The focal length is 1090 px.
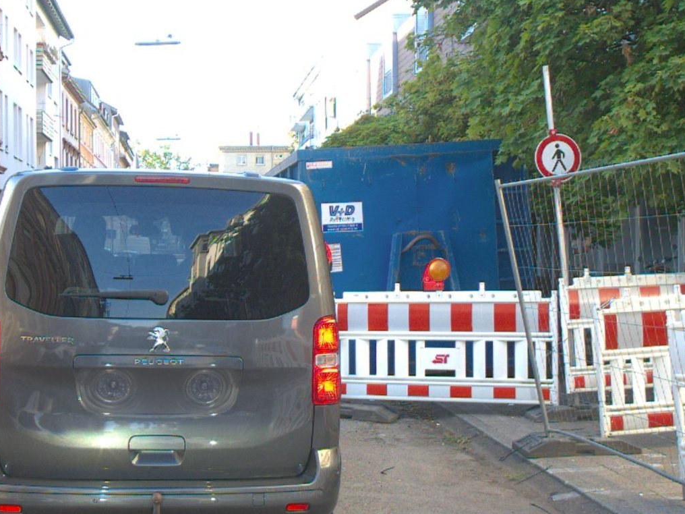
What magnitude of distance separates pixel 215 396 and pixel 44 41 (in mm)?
50768

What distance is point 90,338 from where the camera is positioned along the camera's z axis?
487 centimetres

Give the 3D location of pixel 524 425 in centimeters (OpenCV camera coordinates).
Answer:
(157, 140, 965)

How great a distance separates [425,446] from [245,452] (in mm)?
4083

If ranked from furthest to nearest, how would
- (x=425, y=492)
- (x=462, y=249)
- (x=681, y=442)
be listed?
(x=462, y=249), (x=425, y=492), (x=681, y=442)

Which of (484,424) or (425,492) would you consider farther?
(484,424)

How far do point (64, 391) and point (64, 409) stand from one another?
3.0 inches

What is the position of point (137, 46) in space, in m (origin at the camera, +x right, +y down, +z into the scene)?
(-6.08, -5.95, 31.86)

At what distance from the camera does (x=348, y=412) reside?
17.2 ft

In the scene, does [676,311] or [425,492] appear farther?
[676,311]

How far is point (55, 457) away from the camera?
4.84 m

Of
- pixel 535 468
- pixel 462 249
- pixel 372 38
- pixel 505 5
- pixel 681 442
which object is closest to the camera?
pixel 681 442

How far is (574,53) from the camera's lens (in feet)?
34.2

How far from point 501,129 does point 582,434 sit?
5976mm

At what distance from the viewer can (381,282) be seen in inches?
461

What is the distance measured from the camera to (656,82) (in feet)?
31.0

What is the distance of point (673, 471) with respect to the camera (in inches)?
261

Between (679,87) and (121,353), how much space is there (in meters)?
5.94

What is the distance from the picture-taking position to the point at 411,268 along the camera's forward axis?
1181 centimetres

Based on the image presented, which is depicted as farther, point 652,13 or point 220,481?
point 652,13

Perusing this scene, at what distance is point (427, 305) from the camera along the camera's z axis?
1031 centimetres

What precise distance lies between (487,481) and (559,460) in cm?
70

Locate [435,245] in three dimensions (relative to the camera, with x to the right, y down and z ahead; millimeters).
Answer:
(995, -114, 11878)
